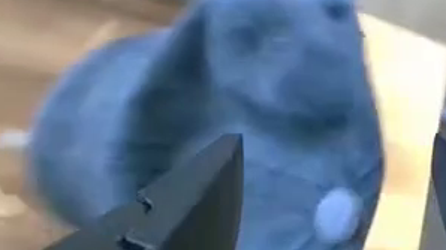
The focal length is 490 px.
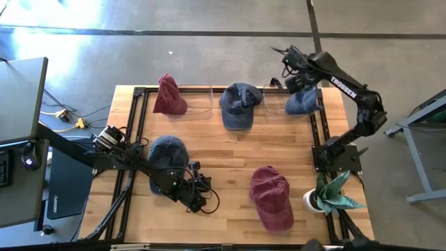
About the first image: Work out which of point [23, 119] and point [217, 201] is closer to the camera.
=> point [217, 201]
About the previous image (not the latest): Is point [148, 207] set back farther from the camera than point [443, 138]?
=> no
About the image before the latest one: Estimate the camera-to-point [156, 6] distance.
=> 31 cm
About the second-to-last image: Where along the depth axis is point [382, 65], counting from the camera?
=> 37 cm
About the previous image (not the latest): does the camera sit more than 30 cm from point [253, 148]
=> no
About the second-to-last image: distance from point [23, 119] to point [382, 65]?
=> 25 cm
